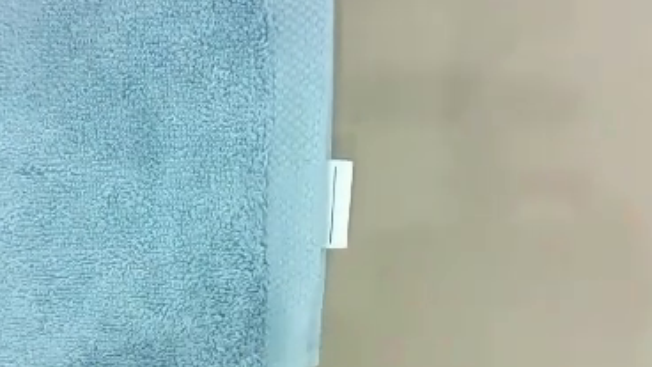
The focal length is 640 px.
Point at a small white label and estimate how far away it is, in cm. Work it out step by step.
Position in the image: (341, 208)
Edges: (337, 249), (341, 160)
Apparent size = √((341 − 337)² + (249 − 160)²) = 89 px
True size ≈ 3.1 cm
Distance from the camera = focal length × true size ÷ apparent size = 640 × 3.1 ÷ 89 = 22.3 cm
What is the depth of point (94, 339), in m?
0.22
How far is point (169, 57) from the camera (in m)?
0.19
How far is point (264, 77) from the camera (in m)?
0.20
